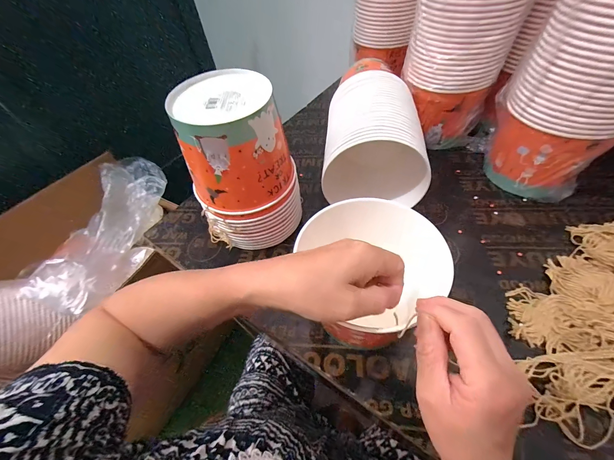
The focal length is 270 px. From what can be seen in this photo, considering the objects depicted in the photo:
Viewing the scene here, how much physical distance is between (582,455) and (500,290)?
0.607 feet

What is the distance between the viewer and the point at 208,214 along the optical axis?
42.7 centimetres

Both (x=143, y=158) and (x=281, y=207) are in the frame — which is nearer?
(x=281, y=207)

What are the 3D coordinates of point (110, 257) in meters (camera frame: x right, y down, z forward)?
(-0.504, 0.072, 0.690)

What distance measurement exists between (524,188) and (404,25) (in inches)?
17.23

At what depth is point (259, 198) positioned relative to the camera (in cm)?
39.7

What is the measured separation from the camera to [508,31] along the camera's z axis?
1.375ft

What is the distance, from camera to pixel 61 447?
0.170 meters

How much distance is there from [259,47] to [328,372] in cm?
99.2

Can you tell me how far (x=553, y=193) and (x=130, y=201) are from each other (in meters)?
1.018

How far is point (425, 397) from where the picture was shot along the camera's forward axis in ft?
0.654

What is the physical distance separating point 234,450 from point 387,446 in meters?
0.379

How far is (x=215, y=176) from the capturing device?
352 millimetres

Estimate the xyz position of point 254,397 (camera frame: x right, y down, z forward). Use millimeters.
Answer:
(-106, 338, 542)

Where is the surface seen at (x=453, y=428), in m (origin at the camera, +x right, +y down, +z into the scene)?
(0.100, 0.135, 0.183)

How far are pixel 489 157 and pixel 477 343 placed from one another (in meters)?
0.463

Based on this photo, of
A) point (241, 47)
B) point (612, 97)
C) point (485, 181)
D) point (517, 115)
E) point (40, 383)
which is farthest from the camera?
point (241, 47)

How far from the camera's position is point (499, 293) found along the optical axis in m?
0.390

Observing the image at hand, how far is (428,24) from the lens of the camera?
43.7cm

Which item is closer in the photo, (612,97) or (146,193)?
(612,97)

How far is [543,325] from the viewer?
34.7 cm

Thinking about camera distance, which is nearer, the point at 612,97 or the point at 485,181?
the point at 612,97

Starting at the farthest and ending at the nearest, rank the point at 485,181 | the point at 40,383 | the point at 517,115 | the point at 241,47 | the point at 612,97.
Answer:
the point at 241,47
the point at 485,181
the point at 517,115
the point at 612,97
the point at 40,383
